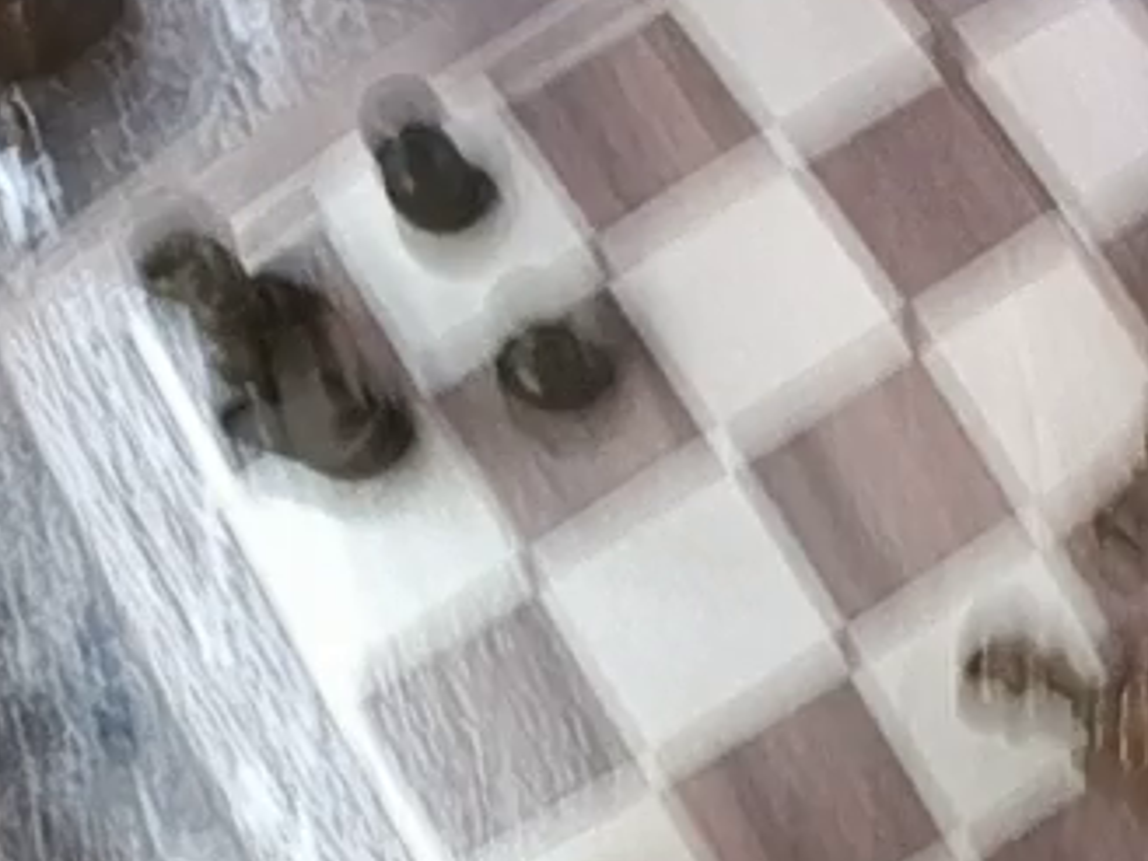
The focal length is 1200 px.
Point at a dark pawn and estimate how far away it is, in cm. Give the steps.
Pixel: (442, 194)
Endpoints: (397, 211), (456, 152)
Apparent size = √((456 - 397)² + (211 - 152)²) = 83 px
Physical size ≈ 1.1 cm
Distance = focal length · physical size / apparent size = 1200 · 1.1 / 83 = 15.9 cm
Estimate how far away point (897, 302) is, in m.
0.151
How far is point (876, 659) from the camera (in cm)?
14.8
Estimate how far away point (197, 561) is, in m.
0.166
